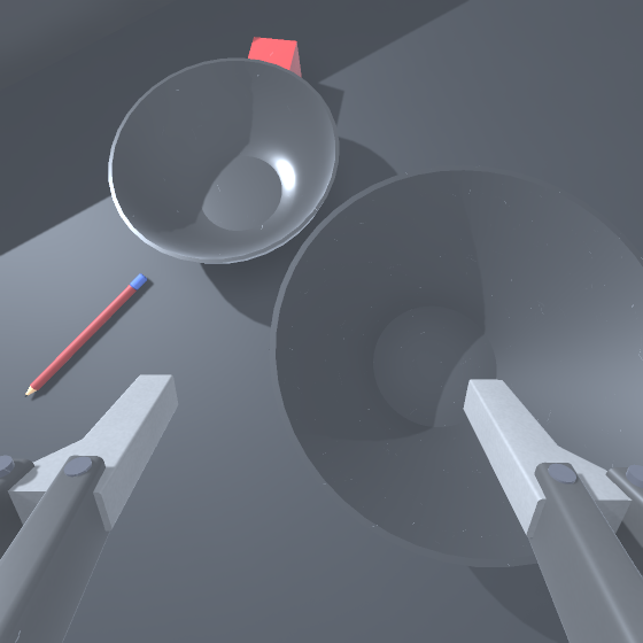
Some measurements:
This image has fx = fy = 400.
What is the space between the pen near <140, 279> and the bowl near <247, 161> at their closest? about 4.5 cm
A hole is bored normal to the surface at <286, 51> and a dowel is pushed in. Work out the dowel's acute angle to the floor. about 89 deg
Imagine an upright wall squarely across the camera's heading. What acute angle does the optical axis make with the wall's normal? about 76 deg
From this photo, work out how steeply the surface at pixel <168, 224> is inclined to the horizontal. about 49 deg
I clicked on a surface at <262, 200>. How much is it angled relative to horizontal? about 0 deg
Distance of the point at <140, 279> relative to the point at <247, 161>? about 14.9 cm
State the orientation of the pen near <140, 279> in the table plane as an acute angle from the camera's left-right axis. about 49 deg
